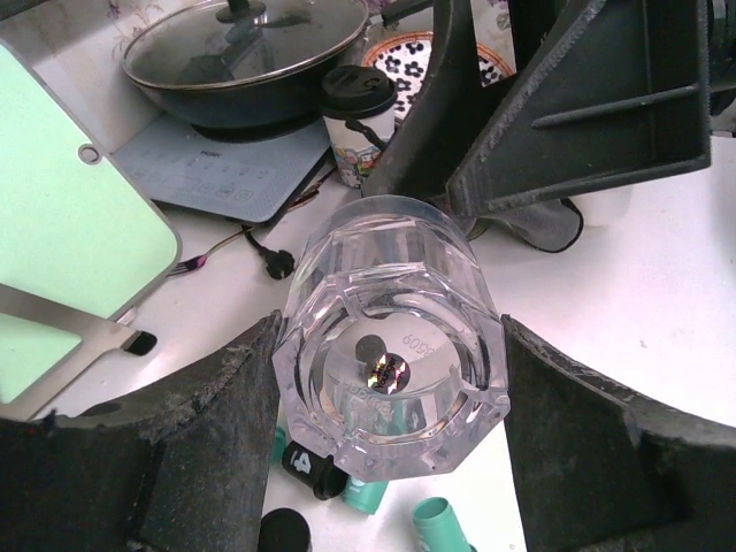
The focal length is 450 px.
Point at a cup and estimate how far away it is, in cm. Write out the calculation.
Pixel: (359, 94)
Edge pixels: (353, 187), (360, 67)
Apparent span = sqrt((360 - 353)**2 + (187 - 67)**2) = 120 px
Physical span ~ 13.2 cm
Distance = focal length * physical span / apparent span = 450 * 13.2 / 120 = 49.5 cm
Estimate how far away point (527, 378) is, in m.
0.11
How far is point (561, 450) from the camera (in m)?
0.09
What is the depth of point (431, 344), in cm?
12.4
